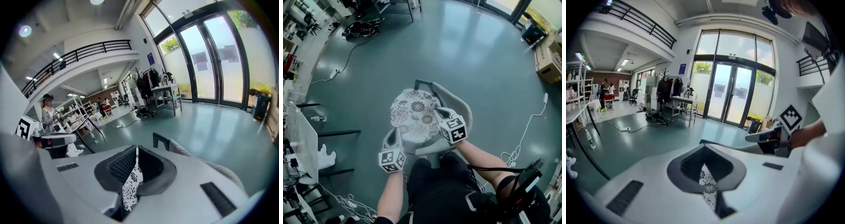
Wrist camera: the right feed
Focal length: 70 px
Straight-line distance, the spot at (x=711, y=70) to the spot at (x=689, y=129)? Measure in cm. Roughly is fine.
around 235 cm
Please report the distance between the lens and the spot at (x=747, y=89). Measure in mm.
around 2176 mm
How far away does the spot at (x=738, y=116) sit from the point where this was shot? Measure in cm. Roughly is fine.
around 243 cm
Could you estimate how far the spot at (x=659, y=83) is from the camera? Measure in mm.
around 1894 mm
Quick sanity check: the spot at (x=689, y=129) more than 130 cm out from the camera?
yes
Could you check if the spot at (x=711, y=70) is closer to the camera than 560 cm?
yes
